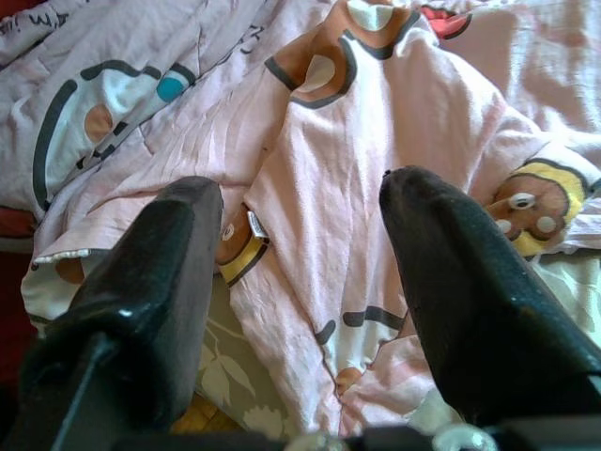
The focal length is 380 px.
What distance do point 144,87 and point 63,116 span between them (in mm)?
76

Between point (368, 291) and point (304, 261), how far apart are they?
0.055 m

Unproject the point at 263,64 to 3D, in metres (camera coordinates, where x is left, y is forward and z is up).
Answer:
(0.035, 0.357, 0.151)

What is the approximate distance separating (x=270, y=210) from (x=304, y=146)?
51 mm

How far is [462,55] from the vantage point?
322mm

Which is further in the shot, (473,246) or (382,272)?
(382,272)

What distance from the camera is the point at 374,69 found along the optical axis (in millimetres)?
292

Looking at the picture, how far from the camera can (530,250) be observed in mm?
232

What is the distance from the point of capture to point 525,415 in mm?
63

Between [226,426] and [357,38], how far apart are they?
13.13 inches

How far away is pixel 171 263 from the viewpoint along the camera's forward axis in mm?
61

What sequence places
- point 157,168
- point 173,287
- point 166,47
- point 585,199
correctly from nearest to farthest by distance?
point 173,287
point 585,199
point 157,168
point 166,47

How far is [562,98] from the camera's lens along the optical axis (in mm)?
304

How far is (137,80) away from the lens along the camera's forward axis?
0.355m

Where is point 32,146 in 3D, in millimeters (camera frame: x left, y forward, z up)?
(240, 336, 69)

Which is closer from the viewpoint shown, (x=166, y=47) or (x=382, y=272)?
(x=382, y=272)

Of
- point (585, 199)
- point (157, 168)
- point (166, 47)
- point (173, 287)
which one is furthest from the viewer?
point (166, 47)

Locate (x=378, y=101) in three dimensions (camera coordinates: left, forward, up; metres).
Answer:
(-0.060, 0.286, 0.093)

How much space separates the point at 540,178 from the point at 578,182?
0.069 feet

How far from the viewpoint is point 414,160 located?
0.278 meters

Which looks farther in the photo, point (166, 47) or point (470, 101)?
point (166, 47)

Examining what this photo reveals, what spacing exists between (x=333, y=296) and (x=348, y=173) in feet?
0.284

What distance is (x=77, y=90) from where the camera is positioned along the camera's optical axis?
341 mm
